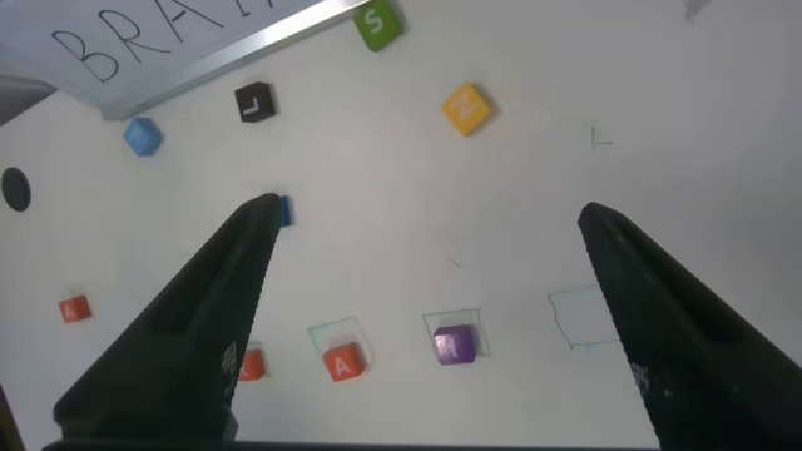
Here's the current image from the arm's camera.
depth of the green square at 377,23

12.7 in.

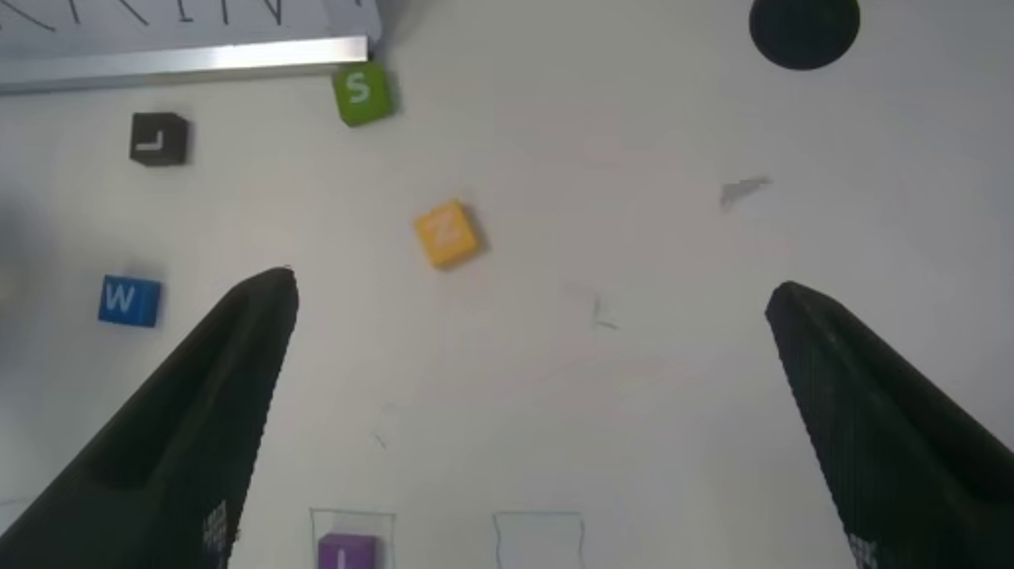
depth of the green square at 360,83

14.9 in.

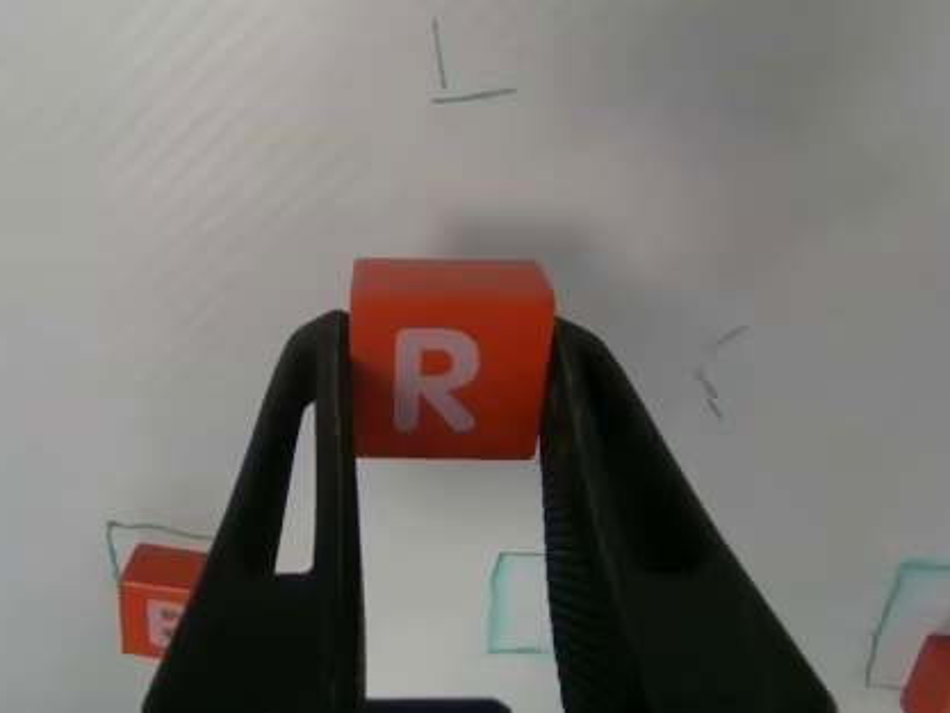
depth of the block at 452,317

4.1 in.

